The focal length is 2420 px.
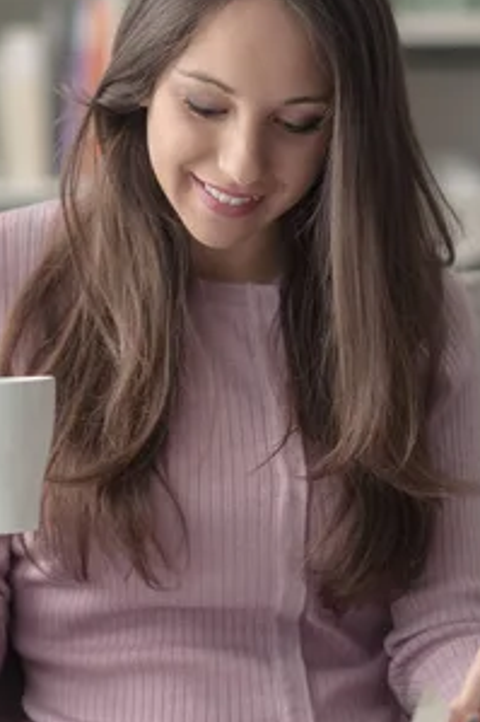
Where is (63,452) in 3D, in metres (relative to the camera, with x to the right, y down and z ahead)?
(-0.12, 0.06, 1.70)

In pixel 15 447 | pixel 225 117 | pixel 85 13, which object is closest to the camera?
pixel 15 447

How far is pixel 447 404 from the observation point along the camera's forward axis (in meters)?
1.77

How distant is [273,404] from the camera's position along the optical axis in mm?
1764

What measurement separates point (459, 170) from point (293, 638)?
8.98 ft

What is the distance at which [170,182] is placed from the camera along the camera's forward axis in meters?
1.68

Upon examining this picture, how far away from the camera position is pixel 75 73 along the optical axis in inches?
166

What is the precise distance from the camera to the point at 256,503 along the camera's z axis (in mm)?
1718

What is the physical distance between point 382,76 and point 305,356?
0.22m

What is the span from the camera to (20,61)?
418 cm

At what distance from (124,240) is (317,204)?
142 mm

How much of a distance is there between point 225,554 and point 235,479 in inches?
2.2

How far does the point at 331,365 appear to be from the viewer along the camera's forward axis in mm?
1760

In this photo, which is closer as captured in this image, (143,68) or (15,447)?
(15,447)

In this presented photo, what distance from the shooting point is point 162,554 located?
169cm

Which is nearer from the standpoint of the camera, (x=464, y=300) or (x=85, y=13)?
(x=464, y=300)

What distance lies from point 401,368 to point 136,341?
19 centimetres

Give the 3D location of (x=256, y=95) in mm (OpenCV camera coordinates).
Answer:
(11, -179, 1634)

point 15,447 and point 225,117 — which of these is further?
point 225,117

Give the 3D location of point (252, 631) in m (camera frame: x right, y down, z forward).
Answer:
(0.01, 0.19, 1.71)

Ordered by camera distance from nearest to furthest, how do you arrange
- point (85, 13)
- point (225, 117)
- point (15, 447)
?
point (15, 447) < point (225, 117) < point (85, 13)

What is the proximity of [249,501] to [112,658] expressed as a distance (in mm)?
147

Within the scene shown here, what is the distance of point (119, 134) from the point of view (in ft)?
5.73
